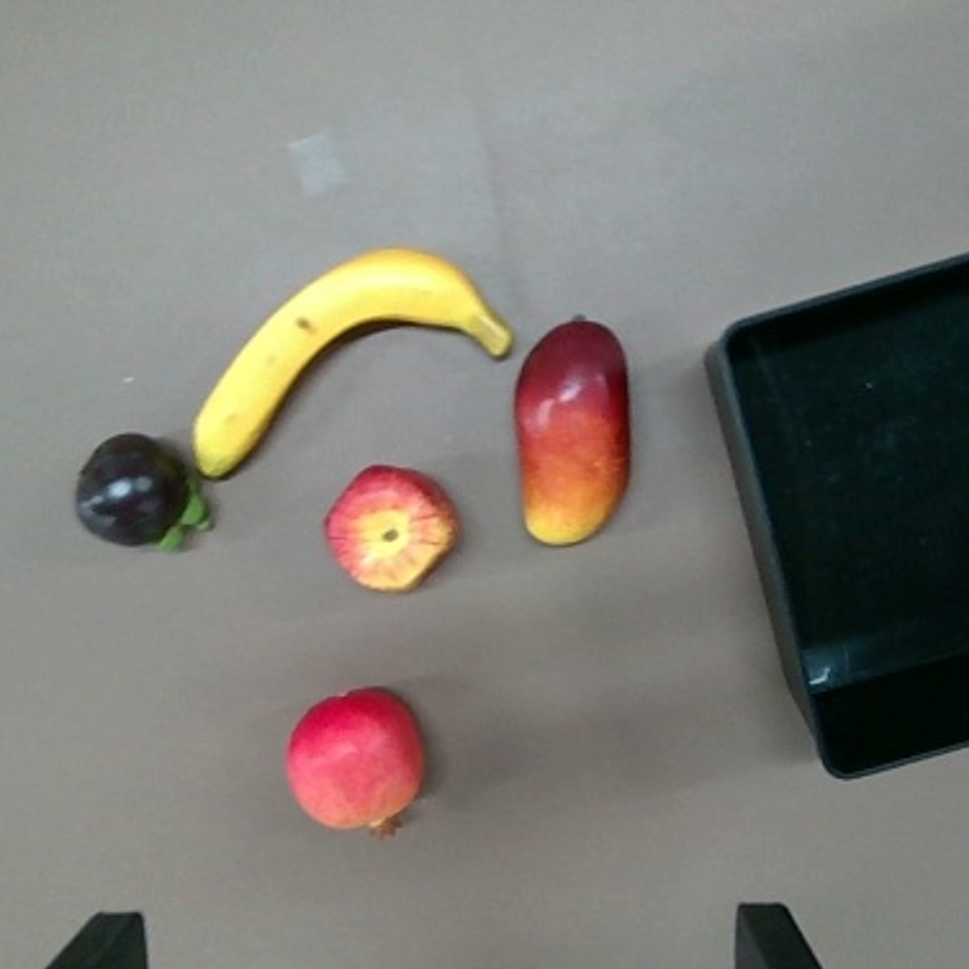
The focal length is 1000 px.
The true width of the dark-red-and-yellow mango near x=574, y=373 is 59 mm.
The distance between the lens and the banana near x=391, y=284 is 529 mm.
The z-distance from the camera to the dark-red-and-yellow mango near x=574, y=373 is 519 mm.
